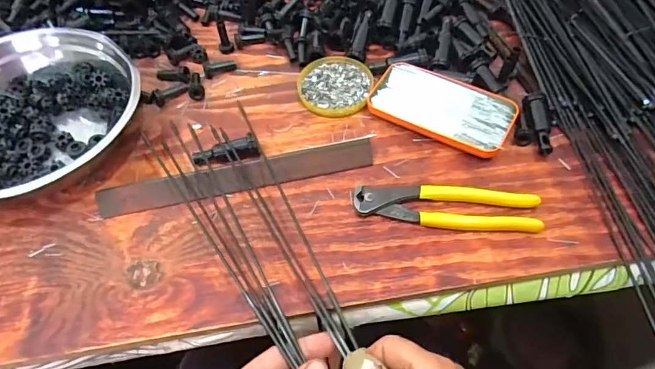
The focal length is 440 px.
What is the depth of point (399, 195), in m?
0.400
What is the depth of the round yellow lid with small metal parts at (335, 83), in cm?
50.0
